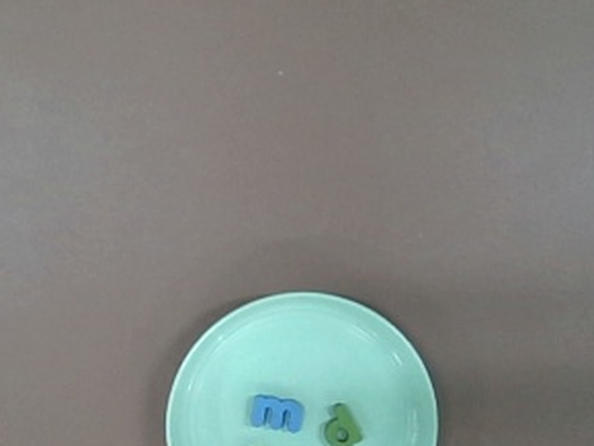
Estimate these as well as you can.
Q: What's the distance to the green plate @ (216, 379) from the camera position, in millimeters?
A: Looks like 592 millimeters.
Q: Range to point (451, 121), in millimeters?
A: Depth: 621 millimeters.
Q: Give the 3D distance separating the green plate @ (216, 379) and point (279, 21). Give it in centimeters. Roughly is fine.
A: Looks like 27 centimeters.
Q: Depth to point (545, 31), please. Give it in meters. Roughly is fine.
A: It's roughly 0.63 meters from the lens.
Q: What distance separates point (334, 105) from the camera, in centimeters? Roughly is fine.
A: About 61 centimeters from the camera.
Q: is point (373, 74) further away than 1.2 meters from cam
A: No
